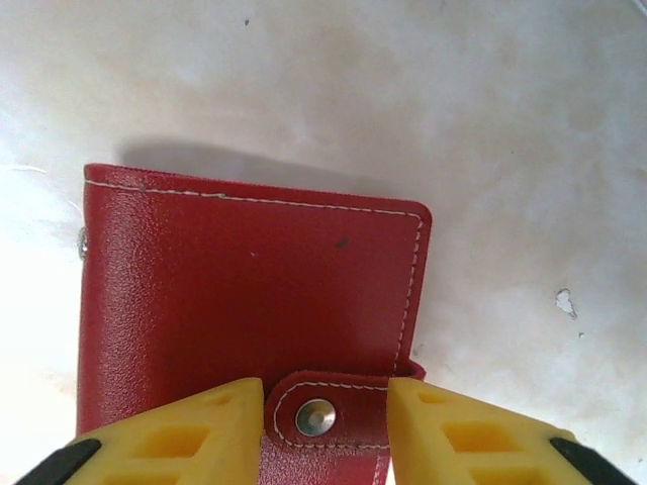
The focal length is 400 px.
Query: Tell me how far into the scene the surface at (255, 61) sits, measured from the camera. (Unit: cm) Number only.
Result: 9.0
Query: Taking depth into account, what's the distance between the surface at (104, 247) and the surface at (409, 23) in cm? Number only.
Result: 8.6
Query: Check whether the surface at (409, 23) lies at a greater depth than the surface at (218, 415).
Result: yes
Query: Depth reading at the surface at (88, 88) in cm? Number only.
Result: 8.5
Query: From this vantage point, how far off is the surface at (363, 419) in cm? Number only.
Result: 9.2
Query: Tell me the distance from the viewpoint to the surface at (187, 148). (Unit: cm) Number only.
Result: 9.1
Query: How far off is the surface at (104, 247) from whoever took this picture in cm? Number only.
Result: 7.7
